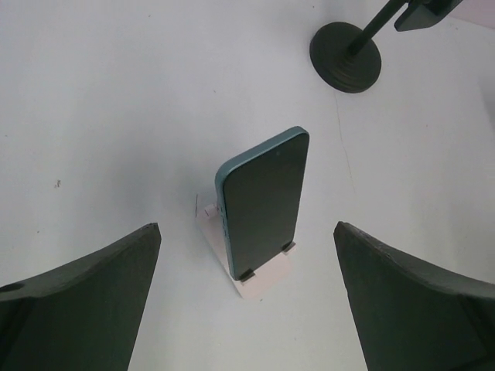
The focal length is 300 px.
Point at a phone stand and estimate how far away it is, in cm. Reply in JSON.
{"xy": [275, 268], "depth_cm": 33.8}
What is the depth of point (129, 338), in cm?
11.2
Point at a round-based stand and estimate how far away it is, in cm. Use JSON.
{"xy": [351, 73], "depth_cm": 42.6}
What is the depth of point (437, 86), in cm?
49.0
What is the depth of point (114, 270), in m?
0.10
